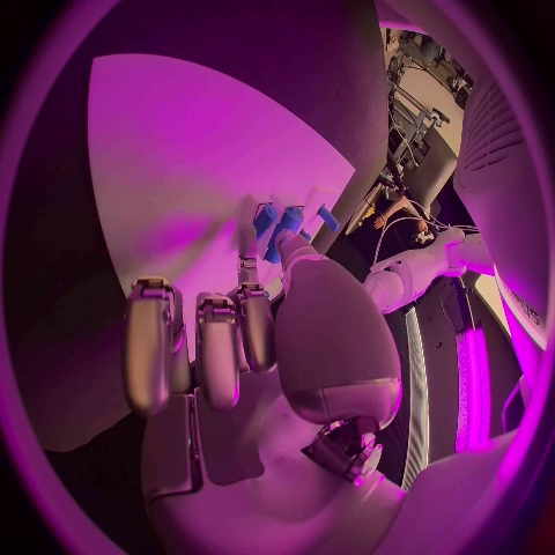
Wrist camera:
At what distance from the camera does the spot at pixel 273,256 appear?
7.2 in
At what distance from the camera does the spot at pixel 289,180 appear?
6.1 in
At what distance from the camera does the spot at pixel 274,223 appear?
6.2 in
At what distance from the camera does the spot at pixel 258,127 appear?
3.5 in
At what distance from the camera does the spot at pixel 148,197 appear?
2.6 in
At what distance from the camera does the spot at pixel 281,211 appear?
5.9 in
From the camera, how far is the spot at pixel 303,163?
5.9 in
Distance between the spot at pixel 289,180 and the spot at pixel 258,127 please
2.8 in
